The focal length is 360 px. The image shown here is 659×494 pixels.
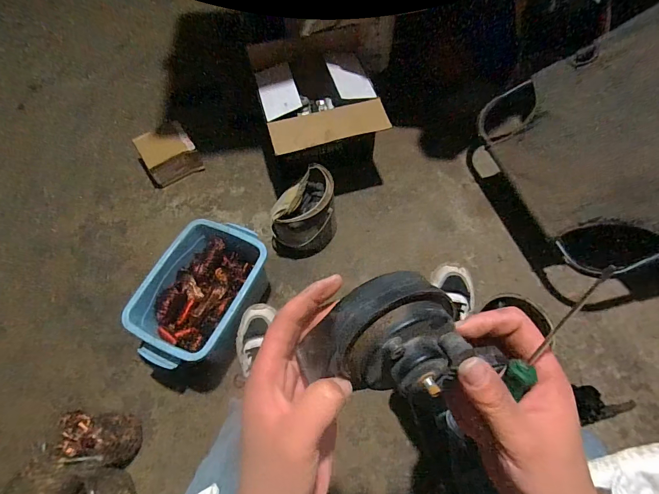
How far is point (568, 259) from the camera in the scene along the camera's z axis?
710 mm

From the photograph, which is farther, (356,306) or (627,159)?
(627,159)

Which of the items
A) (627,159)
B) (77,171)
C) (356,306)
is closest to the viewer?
(356,306)

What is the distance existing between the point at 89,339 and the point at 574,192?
3.663ft

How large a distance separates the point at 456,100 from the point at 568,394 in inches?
36.90

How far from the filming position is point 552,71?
0.830 meters

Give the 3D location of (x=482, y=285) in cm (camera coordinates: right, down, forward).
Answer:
(36.0, 9.0, 84.6)

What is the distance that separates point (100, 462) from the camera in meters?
0.626

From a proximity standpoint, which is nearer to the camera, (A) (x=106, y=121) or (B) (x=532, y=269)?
(B) (x=532, y=269)

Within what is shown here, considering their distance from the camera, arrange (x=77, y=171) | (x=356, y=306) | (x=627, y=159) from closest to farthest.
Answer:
1. (x=356, y=306)
2. (x=627, y=159)
3. (x=77, y=171)

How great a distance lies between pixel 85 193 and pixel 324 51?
0.744 metres

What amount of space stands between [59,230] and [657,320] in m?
1.430

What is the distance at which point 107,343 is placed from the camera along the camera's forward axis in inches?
32.07

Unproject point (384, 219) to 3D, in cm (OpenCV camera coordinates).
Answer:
(14.3, -7.2, 93.0)

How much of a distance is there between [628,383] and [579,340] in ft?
0.369

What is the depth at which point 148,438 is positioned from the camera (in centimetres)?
71.3

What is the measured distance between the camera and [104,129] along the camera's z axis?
43.15 inches

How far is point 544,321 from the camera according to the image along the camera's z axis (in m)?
0.720

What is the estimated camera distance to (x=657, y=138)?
0.725m

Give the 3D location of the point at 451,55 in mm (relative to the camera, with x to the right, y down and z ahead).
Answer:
(312, -490, 922)

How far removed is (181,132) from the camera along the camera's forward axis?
3.235ft

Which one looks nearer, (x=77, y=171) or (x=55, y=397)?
(x=55, y=397)

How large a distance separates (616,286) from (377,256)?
0.521m
